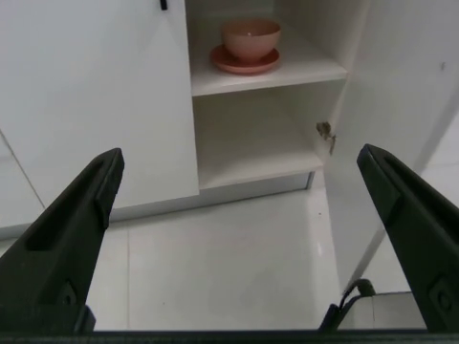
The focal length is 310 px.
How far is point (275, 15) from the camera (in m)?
1.017
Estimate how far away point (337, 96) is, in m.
0.766
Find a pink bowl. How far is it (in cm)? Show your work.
Location: (244, 42)
Endpoints: (223, 40), (277, 40)
Apparent size = 277 - 223 = 54 px
Actual size ~ 12.3 cm
Distance = focal length * actual size / apparent size = 310 * 12.3 / 54 = 70.6 cm
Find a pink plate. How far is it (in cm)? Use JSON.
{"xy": [227, 62], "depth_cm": 71.0}
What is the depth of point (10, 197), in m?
0.705
